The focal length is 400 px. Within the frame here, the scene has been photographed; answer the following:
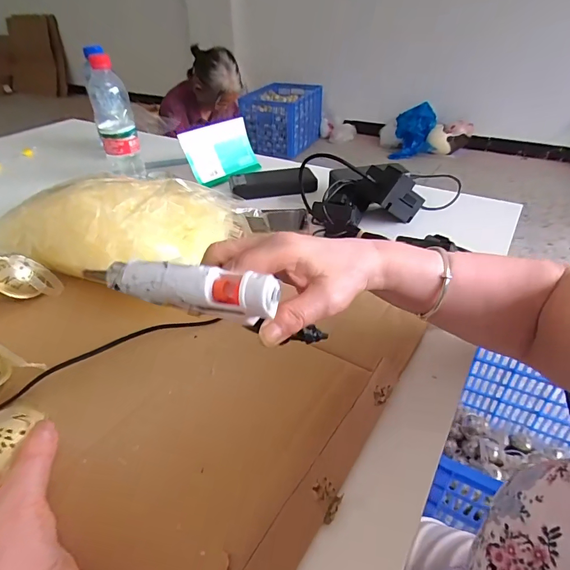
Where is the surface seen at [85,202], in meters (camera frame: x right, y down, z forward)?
(-0.241, -0.099, 0.483)

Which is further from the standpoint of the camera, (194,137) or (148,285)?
(194,137)

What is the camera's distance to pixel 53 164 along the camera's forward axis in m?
0.912

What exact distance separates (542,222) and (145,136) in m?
2.053

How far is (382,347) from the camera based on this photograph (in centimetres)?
39.5

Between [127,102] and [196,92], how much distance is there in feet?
3.160

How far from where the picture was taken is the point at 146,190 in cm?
52.2

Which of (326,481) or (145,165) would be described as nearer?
(326,481)

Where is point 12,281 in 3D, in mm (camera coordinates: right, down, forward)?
(-311, -4, 455)

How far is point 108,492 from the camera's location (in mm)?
297

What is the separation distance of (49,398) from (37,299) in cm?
16.1

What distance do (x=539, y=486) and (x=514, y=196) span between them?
2545 mm

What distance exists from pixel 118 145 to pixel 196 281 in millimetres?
625

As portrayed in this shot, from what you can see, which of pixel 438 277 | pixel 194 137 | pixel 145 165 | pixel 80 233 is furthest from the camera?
pixel 145 165

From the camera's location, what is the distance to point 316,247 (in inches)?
11.05

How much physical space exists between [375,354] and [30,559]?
0.978ft

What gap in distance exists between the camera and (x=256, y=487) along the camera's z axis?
0.296 m

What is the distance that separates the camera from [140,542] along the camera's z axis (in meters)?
0.266

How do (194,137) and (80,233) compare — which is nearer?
(80,233)

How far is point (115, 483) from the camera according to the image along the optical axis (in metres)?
0.303

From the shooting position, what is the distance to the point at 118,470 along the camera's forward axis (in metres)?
0.310

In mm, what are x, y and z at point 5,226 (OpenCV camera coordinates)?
(-368, -77, 527)

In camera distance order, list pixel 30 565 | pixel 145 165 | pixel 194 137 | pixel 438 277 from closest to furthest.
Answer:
pixel 30 565 < pixel 438 277 < pixel 194 137 < pixel 145 165
